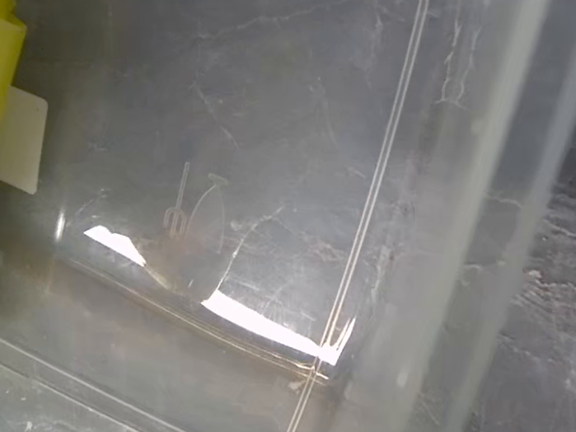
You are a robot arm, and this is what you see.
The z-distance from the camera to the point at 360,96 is 15 cm.
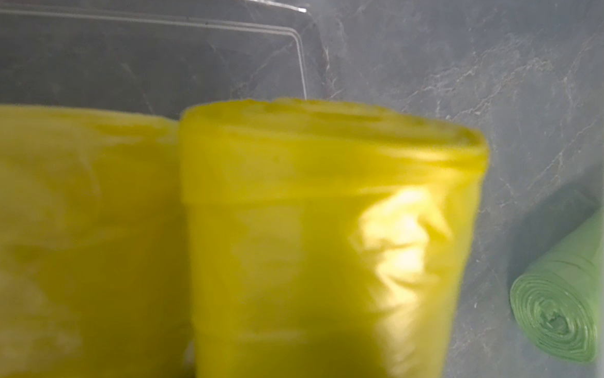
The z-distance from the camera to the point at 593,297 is 18 cm.
